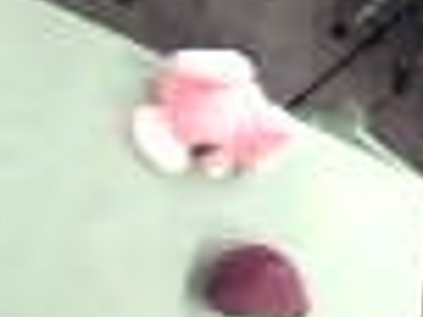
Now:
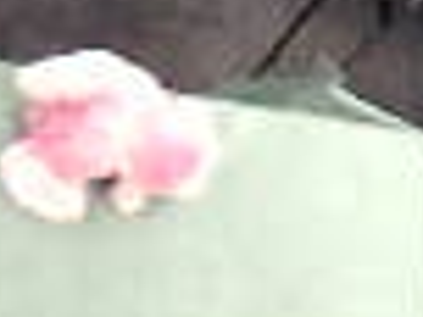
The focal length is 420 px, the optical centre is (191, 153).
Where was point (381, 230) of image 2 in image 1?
[380, 248]
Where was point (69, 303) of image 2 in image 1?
[159, 238]
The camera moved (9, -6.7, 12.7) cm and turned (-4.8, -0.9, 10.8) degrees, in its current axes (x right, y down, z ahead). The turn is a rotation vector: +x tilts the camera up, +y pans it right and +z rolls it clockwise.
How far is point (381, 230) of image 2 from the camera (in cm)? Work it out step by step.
Match in image 1: (380, 248)
Lens distortion: too large to triangulate
Depth by eye: about 56.6 cm
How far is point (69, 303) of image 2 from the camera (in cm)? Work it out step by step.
Match in image 1: (159, 238)
Lens distortion: too large to triangulate
Depth by eye: about 33.7 cm
